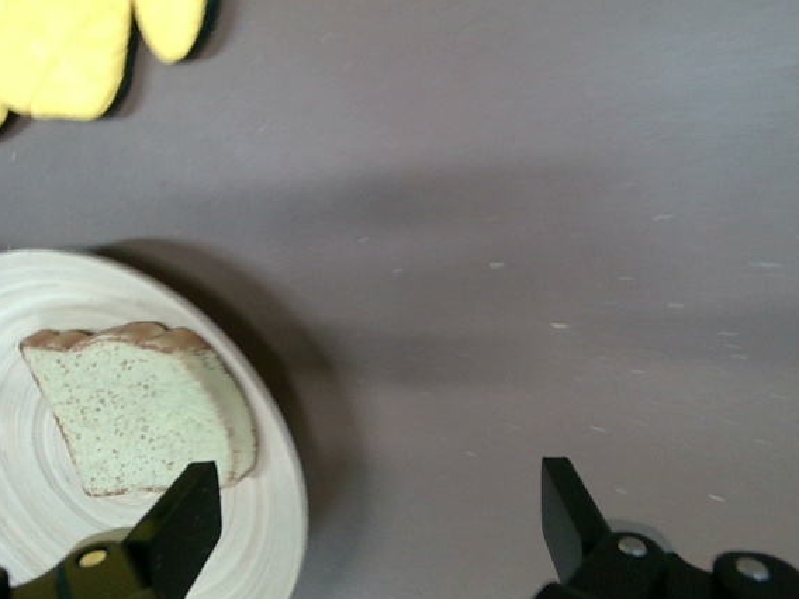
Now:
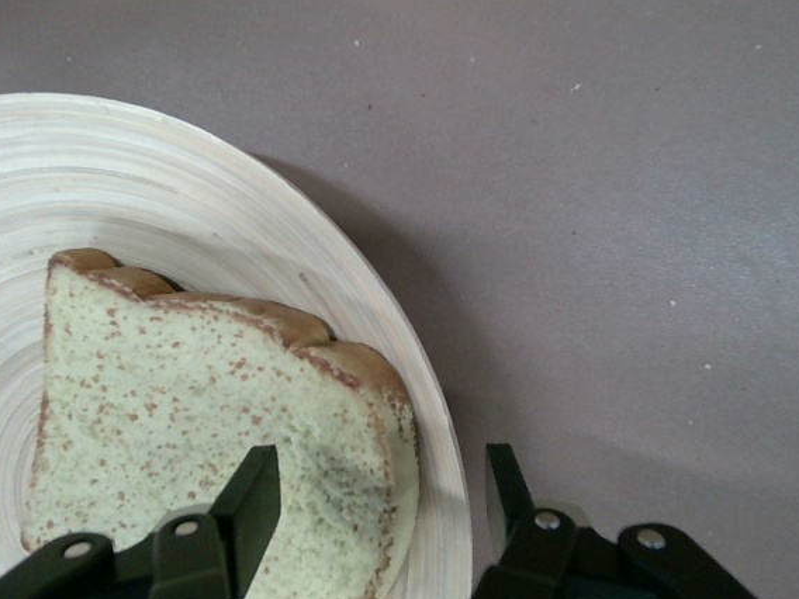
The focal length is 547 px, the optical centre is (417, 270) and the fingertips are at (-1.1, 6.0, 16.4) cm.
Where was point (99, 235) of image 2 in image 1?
[42, 321]
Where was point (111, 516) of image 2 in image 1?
[116, 463]
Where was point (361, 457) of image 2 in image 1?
[191, 385]
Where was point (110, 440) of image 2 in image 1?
[95, 425]
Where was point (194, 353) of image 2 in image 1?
[104, 366]
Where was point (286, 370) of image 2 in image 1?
[142, 357]
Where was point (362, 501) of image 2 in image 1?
[203, 410]
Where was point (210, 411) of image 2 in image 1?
[126, 391]
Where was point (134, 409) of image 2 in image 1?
[96, 405]
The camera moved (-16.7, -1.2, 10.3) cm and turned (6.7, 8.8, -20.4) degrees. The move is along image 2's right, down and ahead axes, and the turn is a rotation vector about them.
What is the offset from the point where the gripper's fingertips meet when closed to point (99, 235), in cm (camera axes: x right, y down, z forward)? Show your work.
Same point in image 1: (42, 321)
Lens distortion: small
With the camera's turn undone = (42, 321) rotated by (-6.7, -8.8, 20.4) degrees = (-103, 227)
Disparity in x = -103 - 99 = -202 px
Pixels from centre = -103 - 417 = -520 px
Depth = (focal length · move right - pixels from centre · move ahead) / disparity = (547 · (-16.7) - (-520) · 10.3) / (-202) = (-9134.9 - (-5356)) / (-202) = -3778.9 / (-202) = 18.7 cm
Right of the camera = (x - centre x) · depth / focal length = (99 - 417) · 18.7 / 547 = -10.9 cm
Down from the camera = (y - centre y) · depth / focal length = (235 - 270) · 18.7 / 547 = -1.2 cm
From the fingertips = (right, down, depth) - fingertips = (-10.9, -1.2, 18.7) - (-1.1, 6.0, 16.4) = (-9.8, -7.2, 2.3) cm
Would closing now pinch that exact spot? no
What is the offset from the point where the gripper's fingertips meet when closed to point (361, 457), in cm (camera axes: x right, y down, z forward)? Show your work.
Same point in image 1: (191, 385)
Lens distortion: small
With the camera's turn undone = (191, 385) rotated by (-6.7, -8.8, 20.4) degrees = (38, 353)
Disparity in x = 38 - 361 = -323 px
Pixels from centre = 38 - 417 = -379 px
Depth = (focal length · move right - pixels from centre · move ahead) / disparity = (547 · (-16.7) - (-379) · 10.3) / (-323) = (-9134.9 - (-3903.7)) / (-323) = -5231.2 / (-323) = 16.2 cm
Right of the camera = (x - centre x) · depth / focal length = (361 - 417) · 16.2 / 547 = -1.7 cm
Down from the camera = (y - centre y) · depth / focal length = (457 - 270) · 16.2 / 547 = 5.5 cm
From the fingertips = (right, down, depth) - fingertips = (-1.7, 5.5, 16.2) - (-1.1, 6.0, 16.4) = (-0.6, -0.5, -0.2) cm
Would closing now pinch that exact spot? yes
